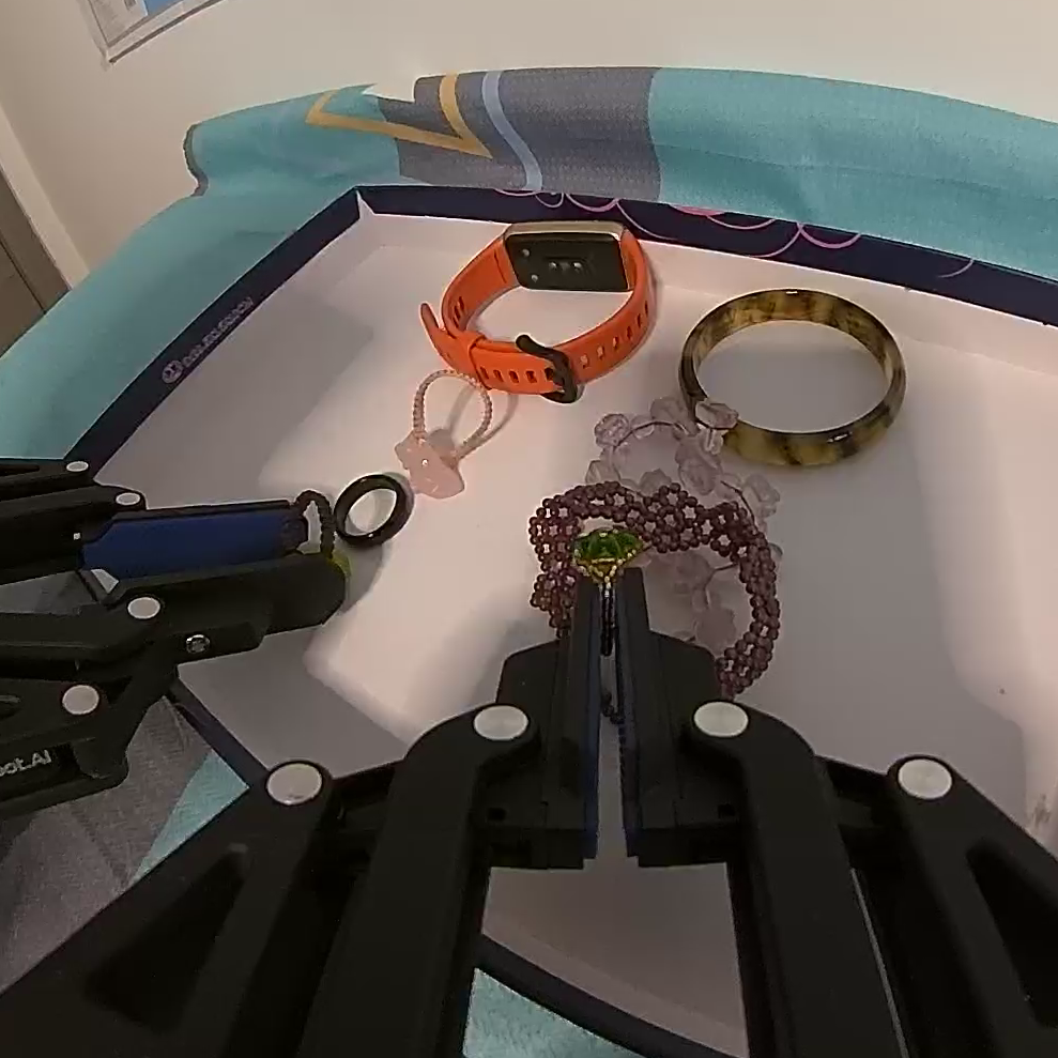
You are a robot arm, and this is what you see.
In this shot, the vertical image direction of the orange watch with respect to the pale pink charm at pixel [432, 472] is up.
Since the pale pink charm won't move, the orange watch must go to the left in the image to meet it.
